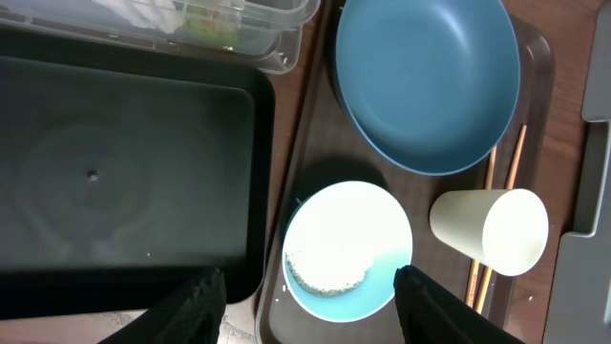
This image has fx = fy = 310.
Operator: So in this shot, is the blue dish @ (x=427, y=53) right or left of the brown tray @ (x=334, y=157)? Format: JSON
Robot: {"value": "right"}
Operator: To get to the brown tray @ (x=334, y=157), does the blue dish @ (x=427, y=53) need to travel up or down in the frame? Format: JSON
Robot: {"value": "down"}
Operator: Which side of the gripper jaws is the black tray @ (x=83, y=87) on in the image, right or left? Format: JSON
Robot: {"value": "left"}
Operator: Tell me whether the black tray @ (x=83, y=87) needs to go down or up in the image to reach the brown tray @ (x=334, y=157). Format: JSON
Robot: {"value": "down"}
